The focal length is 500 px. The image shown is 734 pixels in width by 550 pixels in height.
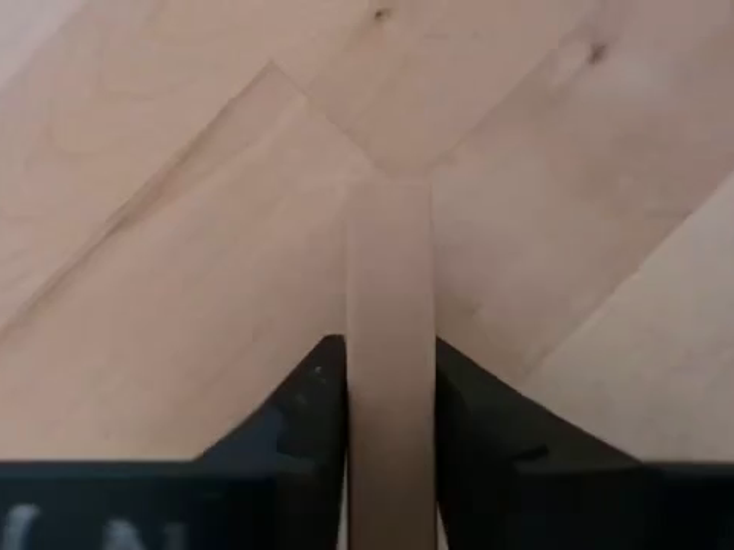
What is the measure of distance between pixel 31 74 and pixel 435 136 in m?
0.107

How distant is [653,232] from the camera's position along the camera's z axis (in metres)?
0.115

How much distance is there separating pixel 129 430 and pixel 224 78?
8.9cm

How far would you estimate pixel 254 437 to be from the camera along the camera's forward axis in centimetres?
6.2

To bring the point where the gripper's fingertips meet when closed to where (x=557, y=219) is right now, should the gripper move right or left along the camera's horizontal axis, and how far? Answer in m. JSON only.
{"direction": "right", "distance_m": 0.041}

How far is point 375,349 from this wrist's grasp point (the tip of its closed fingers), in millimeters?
26

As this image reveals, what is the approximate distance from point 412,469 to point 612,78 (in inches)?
3.91

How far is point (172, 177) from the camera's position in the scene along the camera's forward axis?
0.392 feet

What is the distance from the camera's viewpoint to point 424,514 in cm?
8.2

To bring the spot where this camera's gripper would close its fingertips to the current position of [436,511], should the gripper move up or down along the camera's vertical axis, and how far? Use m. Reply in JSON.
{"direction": "down", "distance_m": 0.020}

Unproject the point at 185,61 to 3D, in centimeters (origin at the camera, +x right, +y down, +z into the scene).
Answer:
(-4.6, -5.4, 12.3)

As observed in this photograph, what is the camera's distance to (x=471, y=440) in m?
0.070

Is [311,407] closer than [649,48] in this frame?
Yes

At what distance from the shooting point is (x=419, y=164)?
0.118 metres

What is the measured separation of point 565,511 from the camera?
0.048 meters

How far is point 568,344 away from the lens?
112 mm

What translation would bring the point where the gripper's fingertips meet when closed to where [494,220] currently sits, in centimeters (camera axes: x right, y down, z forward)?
(2.7, -3.2, 0.6)

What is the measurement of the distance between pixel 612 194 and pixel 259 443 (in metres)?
0.096

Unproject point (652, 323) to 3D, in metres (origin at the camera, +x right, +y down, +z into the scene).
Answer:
(0.062, 0.011, 0.112)

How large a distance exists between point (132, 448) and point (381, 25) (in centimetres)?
11.8

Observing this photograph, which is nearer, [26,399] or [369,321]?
[369,321]

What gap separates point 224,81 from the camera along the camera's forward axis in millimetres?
122

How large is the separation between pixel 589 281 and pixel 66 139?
0.132m

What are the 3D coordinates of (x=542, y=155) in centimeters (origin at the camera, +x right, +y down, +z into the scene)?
(4.0, -2.8, 11.7)
